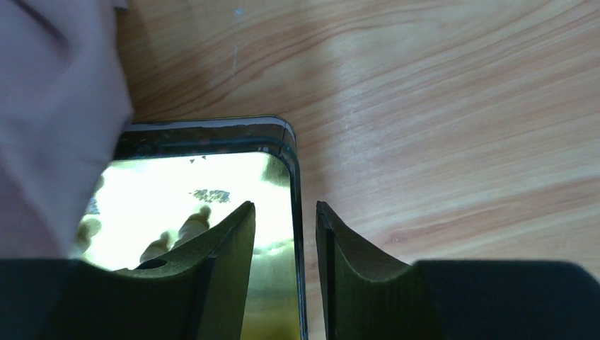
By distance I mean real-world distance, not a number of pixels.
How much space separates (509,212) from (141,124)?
218 millimetres

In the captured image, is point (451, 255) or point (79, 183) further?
point (451, 255)

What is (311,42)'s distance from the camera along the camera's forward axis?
0.149 metres

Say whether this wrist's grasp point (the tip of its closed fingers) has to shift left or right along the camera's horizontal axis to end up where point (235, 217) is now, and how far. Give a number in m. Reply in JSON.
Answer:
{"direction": "left", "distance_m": 0.018}

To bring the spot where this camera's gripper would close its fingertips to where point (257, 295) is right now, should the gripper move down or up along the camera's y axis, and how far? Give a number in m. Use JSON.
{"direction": "down", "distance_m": 0.065}

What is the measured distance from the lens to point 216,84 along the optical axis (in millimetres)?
156

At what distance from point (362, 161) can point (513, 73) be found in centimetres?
8.8

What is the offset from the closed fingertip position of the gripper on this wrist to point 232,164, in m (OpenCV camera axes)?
(-0.029, -0.021, 0.015)

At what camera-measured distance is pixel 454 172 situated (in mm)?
172

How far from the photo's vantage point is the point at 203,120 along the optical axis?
0.533ft

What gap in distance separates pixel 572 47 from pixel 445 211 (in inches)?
4.04

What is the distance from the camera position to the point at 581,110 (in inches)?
6.28

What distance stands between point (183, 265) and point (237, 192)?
10.2 centimetres

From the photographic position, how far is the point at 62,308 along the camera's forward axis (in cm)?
3.2

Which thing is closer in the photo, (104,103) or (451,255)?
(104,103)

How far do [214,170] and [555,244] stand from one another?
0.213 metres

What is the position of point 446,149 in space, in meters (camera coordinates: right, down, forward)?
(0.082, -0.011, 0.168)

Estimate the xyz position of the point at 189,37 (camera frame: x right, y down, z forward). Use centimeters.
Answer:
(-5.2, -6.4, 14.8)

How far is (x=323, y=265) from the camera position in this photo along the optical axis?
107mm

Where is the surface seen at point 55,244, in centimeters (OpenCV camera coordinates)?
(-8.1, 2.5, 10.0)

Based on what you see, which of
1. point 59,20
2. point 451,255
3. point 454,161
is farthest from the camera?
point 451,255

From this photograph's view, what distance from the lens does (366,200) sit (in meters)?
0.179

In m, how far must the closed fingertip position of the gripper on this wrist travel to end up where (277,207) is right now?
0.026

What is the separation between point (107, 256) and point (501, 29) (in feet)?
0.843

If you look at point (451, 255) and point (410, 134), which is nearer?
point (410, 134)

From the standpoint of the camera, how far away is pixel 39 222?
0.320 ft

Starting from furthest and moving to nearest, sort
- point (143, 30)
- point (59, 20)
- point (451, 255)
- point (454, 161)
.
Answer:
1. point (451, 255)
2. point (454, 161)
3. point (143, 30)
4. point (59, 20)
